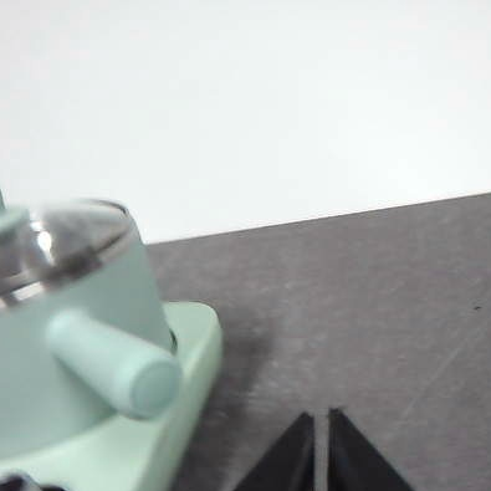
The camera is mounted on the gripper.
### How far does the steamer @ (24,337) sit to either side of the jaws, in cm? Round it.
15 cm to the left

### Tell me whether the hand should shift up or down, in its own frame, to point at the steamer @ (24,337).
down

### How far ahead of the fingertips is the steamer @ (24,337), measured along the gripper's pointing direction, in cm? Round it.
approximately 15 cm

